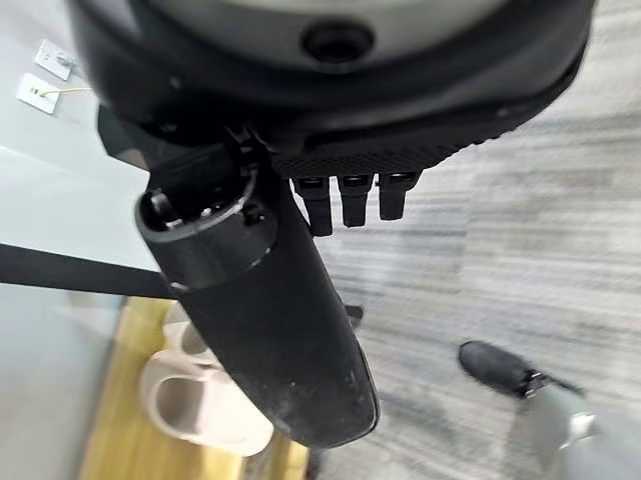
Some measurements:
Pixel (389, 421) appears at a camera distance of 23.4 inches.
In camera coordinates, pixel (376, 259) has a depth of 26.0 inches.
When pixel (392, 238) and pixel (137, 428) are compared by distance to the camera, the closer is pixel (137, 428).
